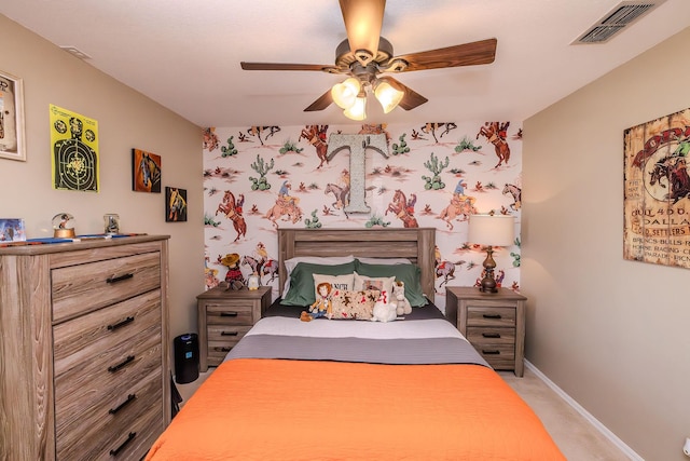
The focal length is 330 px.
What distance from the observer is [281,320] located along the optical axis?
2.48 metres

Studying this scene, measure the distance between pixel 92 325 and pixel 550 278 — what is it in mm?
3263

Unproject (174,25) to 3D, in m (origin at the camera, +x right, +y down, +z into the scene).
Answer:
(-0.84, -1.01, 1.64)

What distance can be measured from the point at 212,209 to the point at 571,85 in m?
3.37

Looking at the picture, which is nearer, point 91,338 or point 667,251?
point 91,338

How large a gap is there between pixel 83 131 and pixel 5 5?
66 cm

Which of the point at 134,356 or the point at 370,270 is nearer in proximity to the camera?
the point at 134,356

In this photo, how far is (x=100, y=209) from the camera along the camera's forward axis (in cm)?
216

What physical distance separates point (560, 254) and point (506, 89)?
141cm

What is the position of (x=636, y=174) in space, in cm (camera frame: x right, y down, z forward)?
(175, -34, 200)

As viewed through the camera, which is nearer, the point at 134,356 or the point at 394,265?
the point at 134,356

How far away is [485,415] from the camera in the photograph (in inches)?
51.7

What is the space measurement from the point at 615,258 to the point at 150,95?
355 centimetres

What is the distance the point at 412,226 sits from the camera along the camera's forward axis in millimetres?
3471

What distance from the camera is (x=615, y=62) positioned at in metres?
2.06

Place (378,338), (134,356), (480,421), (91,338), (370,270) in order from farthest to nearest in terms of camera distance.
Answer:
1. (370,270)
2. (378,338)
3. (134,356)
4. (91,338)
5. (480,421)

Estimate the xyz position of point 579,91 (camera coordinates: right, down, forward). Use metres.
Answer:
(1.76, -1.04, 2.49)

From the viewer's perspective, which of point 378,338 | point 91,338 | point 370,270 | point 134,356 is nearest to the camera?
point 91,338

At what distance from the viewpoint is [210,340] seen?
3.04 metres

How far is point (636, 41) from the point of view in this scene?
1825 millimetres

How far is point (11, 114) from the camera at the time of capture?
1.58m

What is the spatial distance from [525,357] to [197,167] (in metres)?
3.80

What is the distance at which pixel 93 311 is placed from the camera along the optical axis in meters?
1.52
